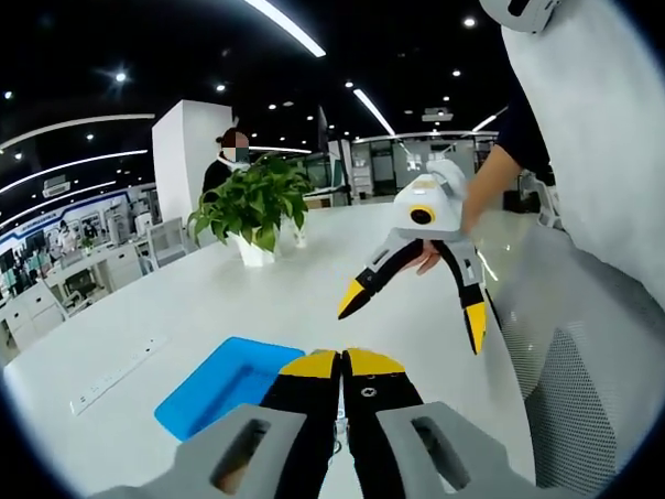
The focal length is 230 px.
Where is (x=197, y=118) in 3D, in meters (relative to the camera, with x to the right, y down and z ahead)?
(-1.999, -1.903, 2.591)

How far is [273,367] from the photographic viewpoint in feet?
0.889

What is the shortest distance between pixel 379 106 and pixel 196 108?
3.722m

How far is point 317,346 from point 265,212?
0.411 meters

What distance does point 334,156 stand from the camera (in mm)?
1925

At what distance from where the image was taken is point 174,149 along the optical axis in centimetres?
254.8

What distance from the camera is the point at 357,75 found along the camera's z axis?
312.5 centimetres

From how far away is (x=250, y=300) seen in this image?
500 mm

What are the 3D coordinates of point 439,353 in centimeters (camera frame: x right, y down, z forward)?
(14.4, 14.1, 26.9)

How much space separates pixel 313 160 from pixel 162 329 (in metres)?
5.596

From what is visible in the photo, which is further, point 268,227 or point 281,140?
point 281,140

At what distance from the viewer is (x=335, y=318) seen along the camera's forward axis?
395 millimetres

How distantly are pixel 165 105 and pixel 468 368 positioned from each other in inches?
170.91

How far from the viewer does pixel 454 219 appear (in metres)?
0.216

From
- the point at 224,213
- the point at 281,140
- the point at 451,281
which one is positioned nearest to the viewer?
the point at 451,281

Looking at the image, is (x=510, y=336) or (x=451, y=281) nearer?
(x=510, y=336)

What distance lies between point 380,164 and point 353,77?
2.546 m

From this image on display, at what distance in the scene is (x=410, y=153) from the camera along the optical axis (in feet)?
17.100

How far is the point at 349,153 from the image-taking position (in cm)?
545.5

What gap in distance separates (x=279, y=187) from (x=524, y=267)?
1.991 ft

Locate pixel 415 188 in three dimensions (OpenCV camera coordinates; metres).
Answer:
(0.086, -0.062, 0.224)

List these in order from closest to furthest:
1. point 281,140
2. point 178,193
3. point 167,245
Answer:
1. point 167,245
2. point 178,193
3. point 281,140
